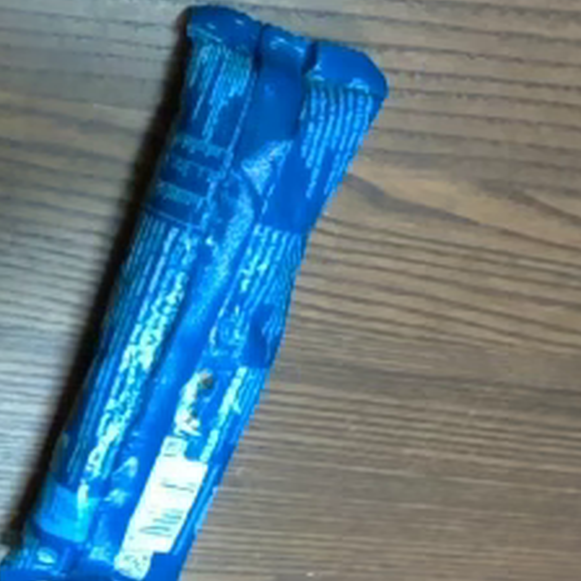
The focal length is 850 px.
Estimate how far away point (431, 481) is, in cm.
31.9
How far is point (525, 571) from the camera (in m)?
0.346
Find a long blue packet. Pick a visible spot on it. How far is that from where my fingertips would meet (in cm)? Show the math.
Where the fingertips would meet: at (173, 492), depth ≈ 9.5 cm
Long blue packet: at (284, 92), depth ≈ 23.6 cm
Forward = object depth - fingertip depth = 23.6 - 9.5 = 14.1 cm
Right of the fingertips ≈ 3.0 cm
Down from the fingertips ≈ -6.2 cm
Straight-line distance = sqrt(forward^2 + right^2 + down^2) = sqrt(14.1^2 + 3.0^2 + (-6.2)^2) = 15.7 cm
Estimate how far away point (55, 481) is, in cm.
26.0
